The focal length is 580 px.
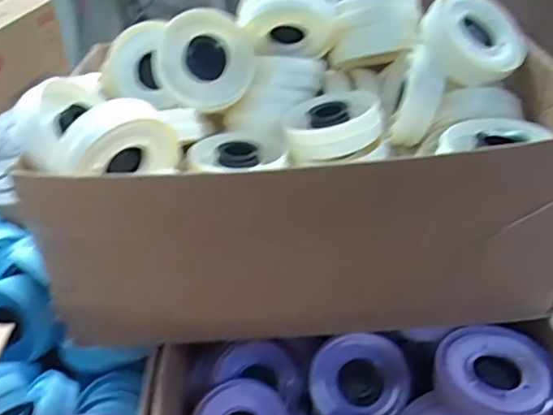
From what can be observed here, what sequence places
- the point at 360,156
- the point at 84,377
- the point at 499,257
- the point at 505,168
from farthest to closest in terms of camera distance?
the point at 84,377, the point at 360,156, the point at 499,257, the point at 505,168

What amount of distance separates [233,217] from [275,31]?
0.36 m

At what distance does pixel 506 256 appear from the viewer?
0.64 m

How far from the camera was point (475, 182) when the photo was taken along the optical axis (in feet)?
1.89

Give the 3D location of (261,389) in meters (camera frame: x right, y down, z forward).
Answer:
(-0.021, 0.247, 0.780)

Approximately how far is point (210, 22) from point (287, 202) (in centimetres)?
35.3

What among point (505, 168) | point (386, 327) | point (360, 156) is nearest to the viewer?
point (505, 168)

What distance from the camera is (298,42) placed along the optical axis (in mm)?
848

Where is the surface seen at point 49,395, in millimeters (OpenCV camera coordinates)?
(-305, 254, 760)

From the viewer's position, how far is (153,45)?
2.608ft

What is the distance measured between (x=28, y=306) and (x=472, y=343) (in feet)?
2.02

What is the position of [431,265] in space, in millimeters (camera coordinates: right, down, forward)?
(168, 64, 636)

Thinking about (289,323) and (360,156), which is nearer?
(289,323)

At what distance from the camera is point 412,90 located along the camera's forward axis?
2.501 ft

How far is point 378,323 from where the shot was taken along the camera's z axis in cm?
69.2

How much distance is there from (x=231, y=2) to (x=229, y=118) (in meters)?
0.99

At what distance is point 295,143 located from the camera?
749 millimetres

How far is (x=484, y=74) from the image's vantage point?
29.21 inches

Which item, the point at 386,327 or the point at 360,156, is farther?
the point at 360,156

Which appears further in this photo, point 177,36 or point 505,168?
point 177,36

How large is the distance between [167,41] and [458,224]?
45.2 centimetres

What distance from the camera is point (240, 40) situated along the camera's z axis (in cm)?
79.2

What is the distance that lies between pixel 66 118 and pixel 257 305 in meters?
0.29
